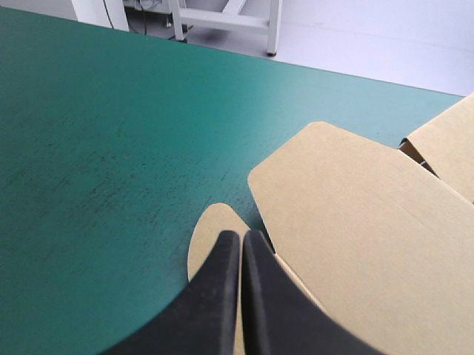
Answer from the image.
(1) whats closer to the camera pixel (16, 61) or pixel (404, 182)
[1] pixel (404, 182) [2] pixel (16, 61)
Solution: [1] pixel (404, 182)
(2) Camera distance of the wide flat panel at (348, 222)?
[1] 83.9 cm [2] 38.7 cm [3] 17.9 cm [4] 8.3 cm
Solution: [2] 38.7 cm
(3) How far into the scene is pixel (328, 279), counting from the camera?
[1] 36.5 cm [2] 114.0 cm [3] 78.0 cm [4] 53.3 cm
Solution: [1] 36.5 cm
